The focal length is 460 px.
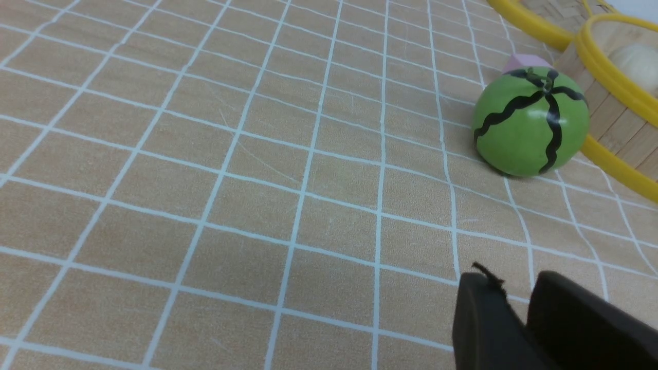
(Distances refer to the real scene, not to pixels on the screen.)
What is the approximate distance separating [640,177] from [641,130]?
0.131 feet

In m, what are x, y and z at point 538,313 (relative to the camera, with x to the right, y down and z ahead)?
(0.047, 0.028, 0.106)

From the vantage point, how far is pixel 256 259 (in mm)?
234

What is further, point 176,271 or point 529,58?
point 529,58

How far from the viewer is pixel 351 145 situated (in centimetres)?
31.9

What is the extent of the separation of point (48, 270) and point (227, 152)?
0.115m

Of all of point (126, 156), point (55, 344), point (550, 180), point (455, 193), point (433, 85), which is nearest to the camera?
point (55, 344)

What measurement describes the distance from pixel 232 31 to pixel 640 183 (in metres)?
0.351

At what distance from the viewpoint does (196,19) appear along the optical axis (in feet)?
1.236

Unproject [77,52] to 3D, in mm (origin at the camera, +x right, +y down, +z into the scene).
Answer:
(-167, -91, 307)

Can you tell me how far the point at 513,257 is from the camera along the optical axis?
285 millimetres

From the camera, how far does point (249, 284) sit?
0.223 m

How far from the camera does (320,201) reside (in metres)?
0.275

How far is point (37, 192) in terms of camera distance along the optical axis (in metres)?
0.227

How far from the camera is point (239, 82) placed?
33.4 centimetres

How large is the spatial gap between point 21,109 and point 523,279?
0.994 ft

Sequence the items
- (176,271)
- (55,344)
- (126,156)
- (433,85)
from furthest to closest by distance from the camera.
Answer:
1. (433,85)
2. (126,156)
3. (176,271)
4. (55,344)

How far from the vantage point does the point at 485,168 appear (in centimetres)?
34.1

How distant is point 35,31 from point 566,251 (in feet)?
1.245

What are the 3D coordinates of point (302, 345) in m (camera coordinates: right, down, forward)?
(-0.014, 0.070, 0.210)

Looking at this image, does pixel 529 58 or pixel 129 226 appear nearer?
pixel 129 226

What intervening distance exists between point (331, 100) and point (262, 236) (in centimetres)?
14.4

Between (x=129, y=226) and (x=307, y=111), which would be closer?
(x=129, y=226)
